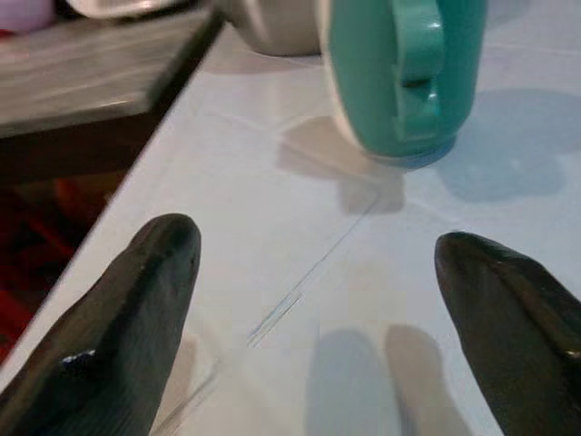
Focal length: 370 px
Operator: i need the depth for the mug seen at (x=404, y=78)
Round it. Spell it out.
Robot: fourteen centimetres
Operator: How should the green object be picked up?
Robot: Close the fingers gently around its handle or sides and keep it steady as you lift.
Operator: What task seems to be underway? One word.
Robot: Grasping
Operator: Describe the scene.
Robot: Two dark gripper fingers reach over a scuffed white tabletop. Ahead of them is a green, cup-like object with a handle, with a metallic-looking container behind it. A worn grey surface with other blurry items is at the upper left.
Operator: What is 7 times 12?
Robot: It's 84.
